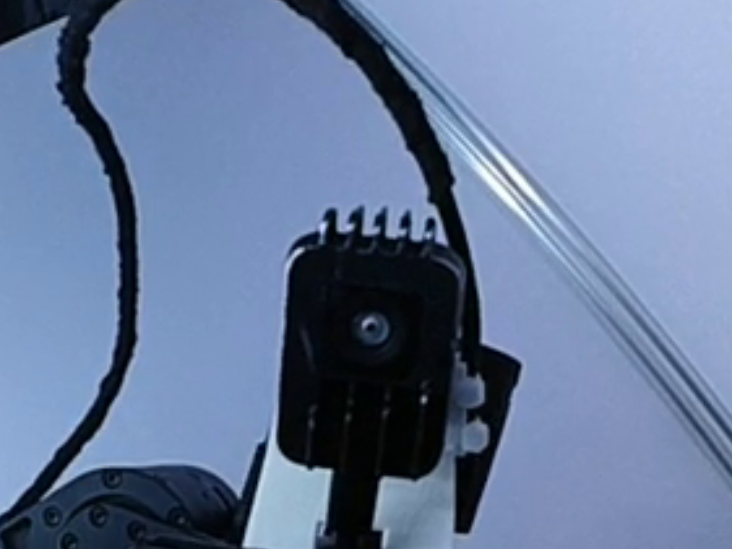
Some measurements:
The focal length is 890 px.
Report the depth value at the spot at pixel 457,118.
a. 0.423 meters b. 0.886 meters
b

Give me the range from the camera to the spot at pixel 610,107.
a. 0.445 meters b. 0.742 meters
b

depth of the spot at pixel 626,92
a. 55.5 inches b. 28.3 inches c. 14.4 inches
b

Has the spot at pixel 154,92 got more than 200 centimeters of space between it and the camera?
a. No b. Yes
a

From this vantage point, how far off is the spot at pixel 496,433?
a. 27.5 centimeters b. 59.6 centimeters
a

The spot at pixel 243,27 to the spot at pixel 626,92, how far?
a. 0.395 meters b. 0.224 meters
a

